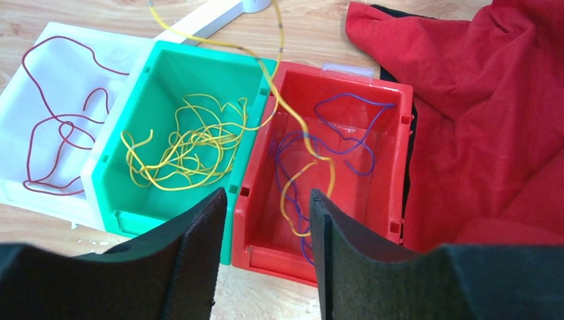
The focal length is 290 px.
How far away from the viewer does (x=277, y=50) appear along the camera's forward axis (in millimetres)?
364

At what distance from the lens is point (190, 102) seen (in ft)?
1.10

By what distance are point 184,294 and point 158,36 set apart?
355 millimetres

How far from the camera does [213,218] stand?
117 millimetres

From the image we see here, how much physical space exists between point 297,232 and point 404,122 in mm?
140

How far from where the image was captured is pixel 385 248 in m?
0.07

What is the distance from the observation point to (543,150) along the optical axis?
270 millimetres

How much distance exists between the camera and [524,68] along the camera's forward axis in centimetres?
26.7

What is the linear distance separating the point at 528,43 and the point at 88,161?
408 mm

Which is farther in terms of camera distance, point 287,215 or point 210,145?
point 210,145

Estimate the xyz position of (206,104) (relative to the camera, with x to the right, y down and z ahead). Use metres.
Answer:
(-0.088, -0.064, 0.337)

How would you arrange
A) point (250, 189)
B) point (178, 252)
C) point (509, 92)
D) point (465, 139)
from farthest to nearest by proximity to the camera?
point (465, 139) > point (509, 92) > point (250, 189) > point (178, 252)

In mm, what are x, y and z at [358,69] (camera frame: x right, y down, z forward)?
(68, -80, 259)

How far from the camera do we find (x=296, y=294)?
269mm

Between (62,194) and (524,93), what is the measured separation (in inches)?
16.72

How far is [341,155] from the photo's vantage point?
30.9 cm

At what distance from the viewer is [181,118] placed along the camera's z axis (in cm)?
33.0

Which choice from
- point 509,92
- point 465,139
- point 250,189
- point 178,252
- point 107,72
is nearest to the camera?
point 178,252

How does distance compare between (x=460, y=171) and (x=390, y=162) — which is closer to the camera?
(x=390, y=162)

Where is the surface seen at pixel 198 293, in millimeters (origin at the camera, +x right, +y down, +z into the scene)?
(-27, 44, 95)

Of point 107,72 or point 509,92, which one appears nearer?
point 509,92

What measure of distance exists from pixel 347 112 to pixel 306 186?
8.6 cm

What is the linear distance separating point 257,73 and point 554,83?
0.932ft
